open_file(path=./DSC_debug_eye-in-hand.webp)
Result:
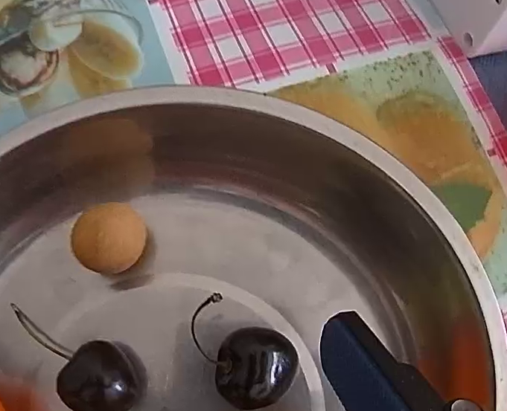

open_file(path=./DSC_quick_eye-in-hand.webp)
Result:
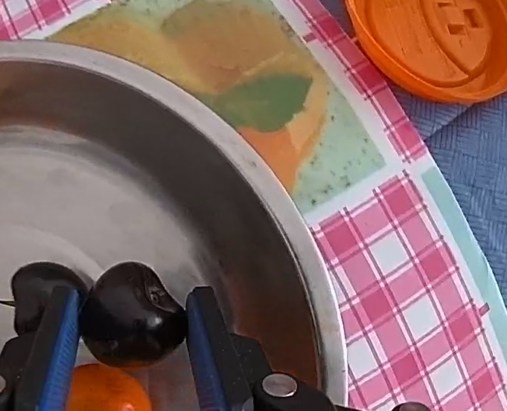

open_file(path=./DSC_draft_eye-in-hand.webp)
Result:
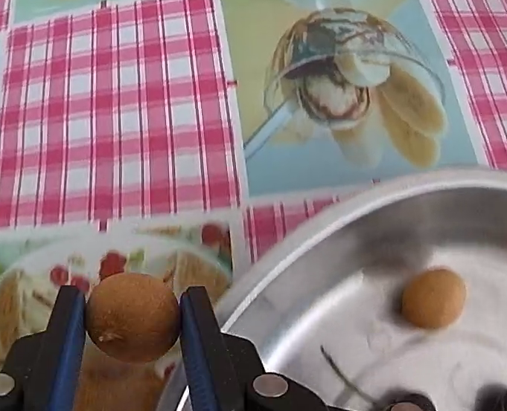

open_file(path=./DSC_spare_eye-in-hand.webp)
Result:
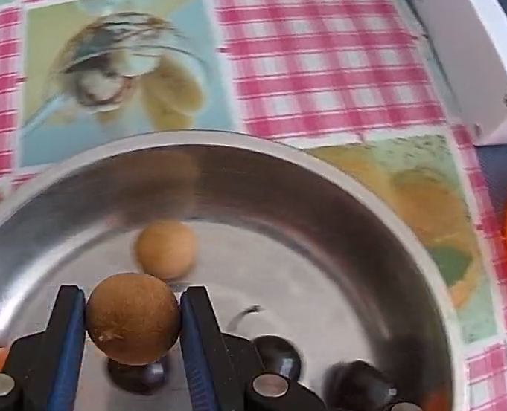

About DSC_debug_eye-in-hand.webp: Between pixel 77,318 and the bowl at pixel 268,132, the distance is 0.098 m.
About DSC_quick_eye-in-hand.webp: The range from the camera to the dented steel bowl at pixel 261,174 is 0.126 m.
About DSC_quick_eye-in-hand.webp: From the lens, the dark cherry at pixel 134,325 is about 0.107 m away.
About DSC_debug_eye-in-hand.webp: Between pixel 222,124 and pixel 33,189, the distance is 0.074 m.
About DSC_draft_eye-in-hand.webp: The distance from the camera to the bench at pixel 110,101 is 0.213 m.
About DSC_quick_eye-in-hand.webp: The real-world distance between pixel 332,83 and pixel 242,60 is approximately 0.035 m.
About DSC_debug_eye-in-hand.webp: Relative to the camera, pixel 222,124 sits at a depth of 0.156 m.
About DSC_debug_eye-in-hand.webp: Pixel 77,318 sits 0.159 m from the camera.
